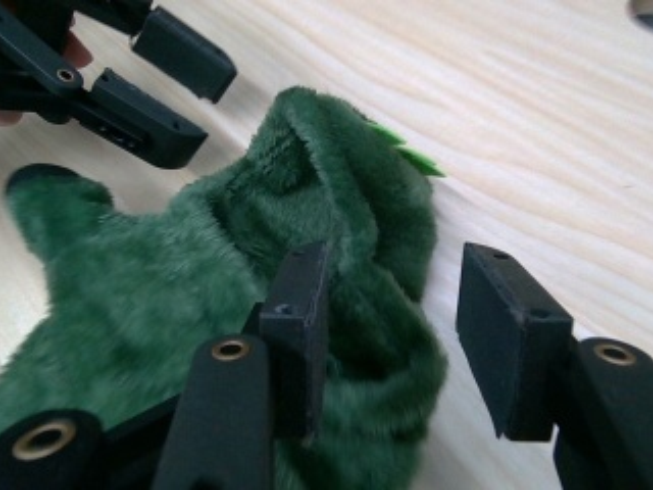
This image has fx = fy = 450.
Prompt: Which object has the greater depth, the point at [531, 31] or the point at [366, 227]?
Response: The point at [531, 31].

Prompt: depth check: the point at [303, 43] vs the point at [447, 303], which is farther
Response: The point at [303, 43].

Prompt: How far is the point at [464, 407] beyond the point at [286, 321] as seen from the camera? Answer in centimeters.
Response: Approx. 8.4 centimetres.

Prompt: How distant is the point at [447, 303] from the point at [286, 321]? Answer in centimeters.
Response: Approx. 11.8 centimetres.

